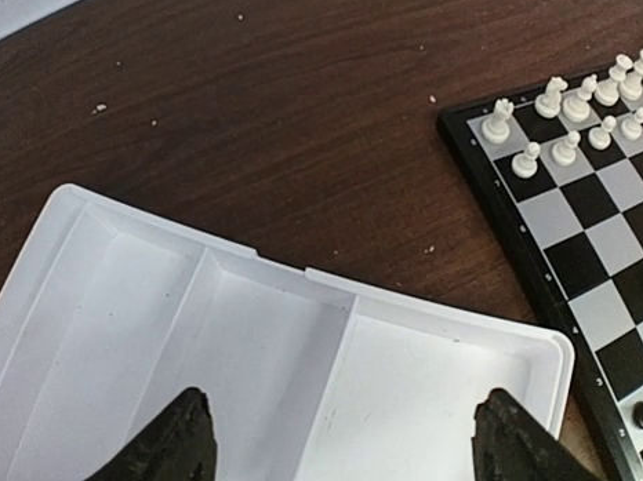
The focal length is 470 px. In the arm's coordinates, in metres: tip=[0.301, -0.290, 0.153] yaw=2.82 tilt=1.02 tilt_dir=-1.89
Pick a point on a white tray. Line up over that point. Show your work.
White tray: at (344, 385)
Where the gripper would land: (346, 435)
Error right in the image ≈ -0.001 m
Error up in the image ≈ 0.026 m
Image right, in the arm's axes = (cos(yaw), sin(yaw)) = (cos(2.82), sin(2.82)) = (-0.949, 0.316)
Image up, in the arm's axes = (-sin(yaw), cos(yaw)) = (-0.316, -0.949)
Move = error right × image right + error up × image up = -0.001 × (-0.949, 0.316) + 0.026 × (-0.316, -0.949) = (-0.007, -0.025) m
Target = tip + move = (0.301, -0.290) + (-0.007, -0.025) = (0.294, -0.315) m
Distance to move = √((-0.007)² + (-0.025)²) = 0.026 m
Lined up already (within 0.02 m)? 0.026 ≥ 0.02, so no
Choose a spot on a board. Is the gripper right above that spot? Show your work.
Board: at (635, 244)
Where the gripper would land: (346, 435)
Error right in the image ≈ 0.174 m
Error up in the image ≈ 0.091 m
Image right, in the arm's axes = (cos(yaw), sin(yaw)) = (cos(2.82), sin(2.82)) = (-0.949, 0.316)
Image up, in the arm's axes = (-sin(yaw), cos(yaw)) = (-0.316, -0.949)
Move = error right × image right + error up × image up = 0.174 × (-0.949, 0.316) + 0.091 × (-0.316, -0.949) = (-0.194, -0.031) m
Target = tip + move = (0.301, -0.290) + (-0.194, -0.031) = (0.107, -0.321) m
Distance to move = √((-0.194)² + (-0.031)²) = 0.196 m
Lined up (within 0.02 m)? 0.196 ≥ 0.02, so no
